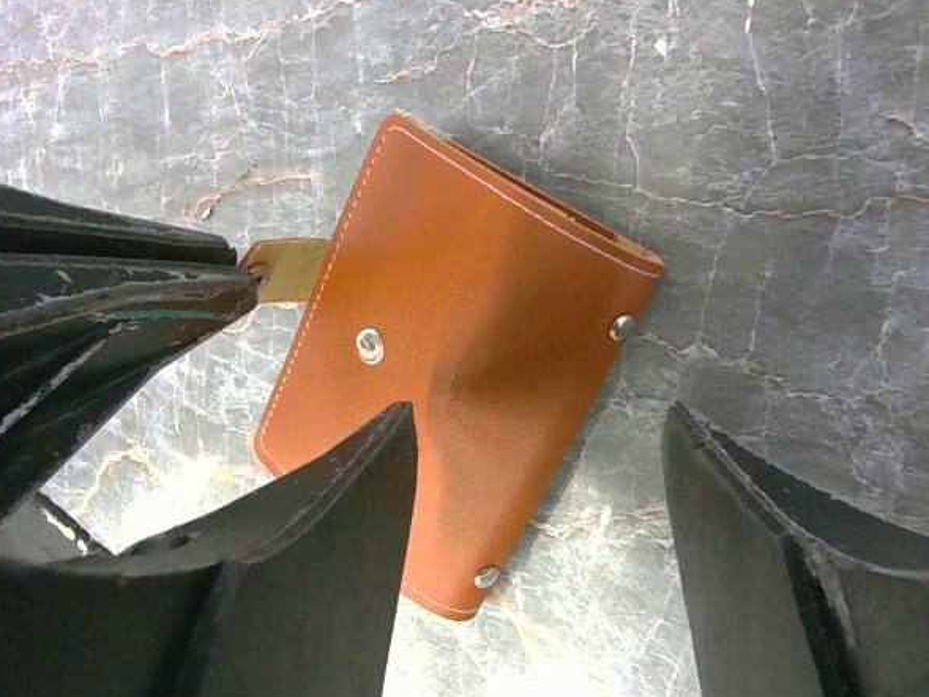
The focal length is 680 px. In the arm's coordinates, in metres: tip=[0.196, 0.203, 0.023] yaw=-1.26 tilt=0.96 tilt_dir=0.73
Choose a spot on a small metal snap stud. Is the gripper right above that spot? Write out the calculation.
Small metal snap stud: at (366, 339)
Going straight down, the gripper lands at: (551, 411)
Gap right in the image ≈ -0.047 m
Gap up in the image ≈ 0.016 m
Image right, in the arm's axes = (cos(yaw), sin(yaw)) = (cos(-1.26), sin(-1.26)) = (0.306, -0.952)
Image up, in the arm's axes = (-sin(yaw), cos(yaw)) = (0.952, 0.306)
Move = gap right · image right + gap up · image up = -0.047 · (0.306, -0.952) + 0.016 · (0.952, 0.306) = (0.001, 0.050) m
New position = tip + move = (0.196, 0.203) + (0.001, 0.050) = (0.197, 0.253) m
Distance to move = √(0.001² + 0.050²) = 0.050 m
Lined up (within 0.02 m)? 0.050 ≥ 0.02, so no
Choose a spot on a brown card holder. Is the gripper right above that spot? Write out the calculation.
Brown card holder: at (478, 287)
Going straight down, the gripper lands at: (551, 411)
Gap right in the image ≈ -0.015 m
Gap up in the image ≈ 0.028 m
Image right, in the arm's axes = (cos(yaw), sin(yaw)) = (cos(-1.26), sin(-1.26)) = (0.306, -0.952)
Image up, in the arm's axes = (-sin(yaw), cos(yaw)) = (0.952, 0.306)
Move = gap right · image right + gap up · image up = -0.015 · (0.306, -0.952) + 0.028 · (0.952, 0.306) = (0.022, 0.023) m
New position = tip + move = (0.196, 0.203) + (0.022, 0.023) = (0.218, 0.226) m
Distance to move = √(0.022² + 0.023²) = 0.032 m
Lined up (within 0.02 m)? 0.032 ≥ 0.02, so no
